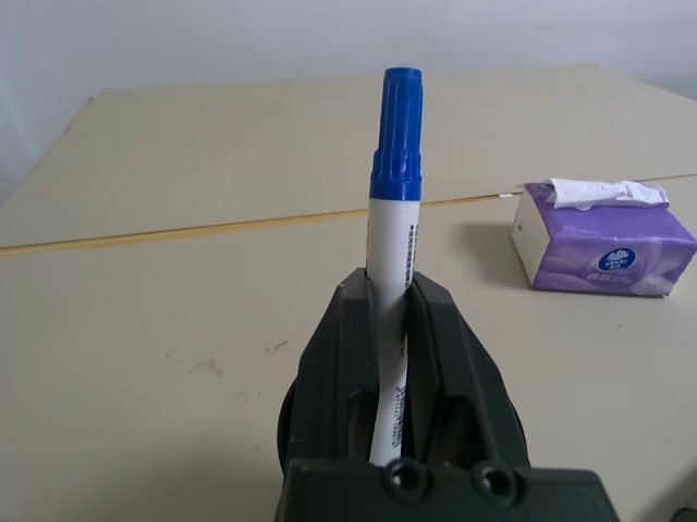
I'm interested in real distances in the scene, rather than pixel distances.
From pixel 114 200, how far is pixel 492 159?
502 mm

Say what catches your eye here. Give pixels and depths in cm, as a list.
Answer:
- purple pack (603,253): 35.0 cm

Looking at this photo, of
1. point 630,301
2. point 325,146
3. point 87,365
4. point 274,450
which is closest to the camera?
point 274,450

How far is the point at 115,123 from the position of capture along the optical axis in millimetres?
703

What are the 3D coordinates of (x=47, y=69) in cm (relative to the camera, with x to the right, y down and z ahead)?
(-59.3, -38.7, 84.2)

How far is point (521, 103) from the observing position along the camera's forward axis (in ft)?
2.697

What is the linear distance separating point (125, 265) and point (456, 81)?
2.683 ft

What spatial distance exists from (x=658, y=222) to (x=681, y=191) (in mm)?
253

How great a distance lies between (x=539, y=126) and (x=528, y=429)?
59.7cm

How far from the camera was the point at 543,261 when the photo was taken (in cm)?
36.1

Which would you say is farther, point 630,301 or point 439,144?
point 439,144

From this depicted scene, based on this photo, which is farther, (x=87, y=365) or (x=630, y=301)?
(x=630, y=301)

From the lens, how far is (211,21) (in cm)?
88.4

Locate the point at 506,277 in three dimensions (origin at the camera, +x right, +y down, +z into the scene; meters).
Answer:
(0.150, 0.013, 0.399)

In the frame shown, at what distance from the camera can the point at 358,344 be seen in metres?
0.093

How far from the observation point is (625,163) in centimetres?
60.7

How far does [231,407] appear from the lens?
291 millimetres

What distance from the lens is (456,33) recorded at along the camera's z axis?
3.413 feet
